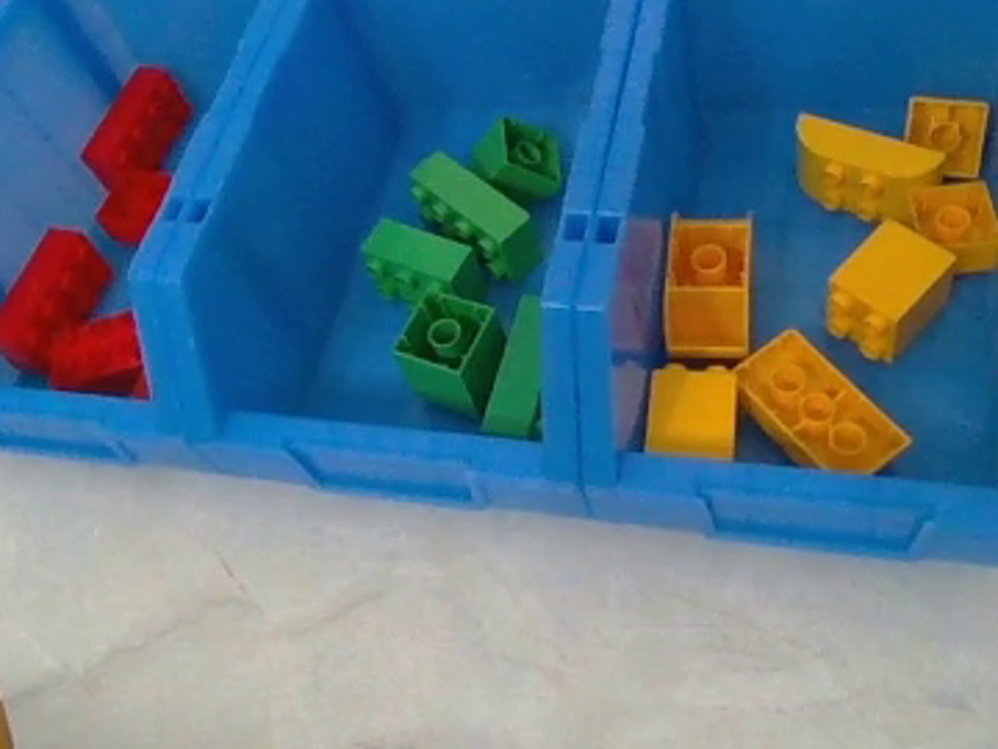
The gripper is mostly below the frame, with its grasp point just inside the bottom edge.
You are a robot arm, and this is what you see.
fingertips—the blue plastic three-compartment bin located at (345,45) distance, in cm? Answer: 43.6
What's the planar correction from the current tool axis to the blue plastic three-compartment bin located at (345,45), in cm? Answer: 8.5 to the left and 3.9 down
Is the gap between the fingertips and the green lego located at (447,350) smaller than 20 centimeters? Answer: No
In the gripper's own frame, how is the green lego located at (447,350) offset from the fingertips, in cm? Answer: 3.4 to the left, 13.3 down and 31.0 forward
